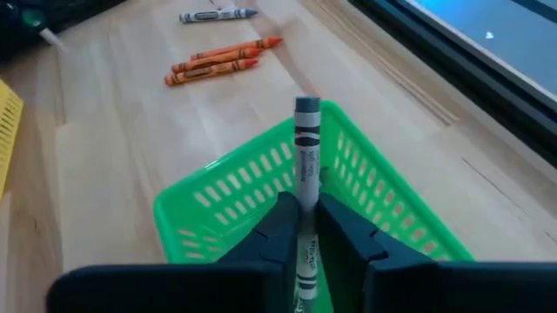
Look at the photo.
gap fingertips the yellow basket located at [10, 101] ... 13 in
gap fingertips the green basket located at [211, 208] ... 3 in
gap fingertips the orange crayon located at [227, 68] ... 8 in
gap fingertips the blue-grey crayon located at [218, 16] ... 11 in
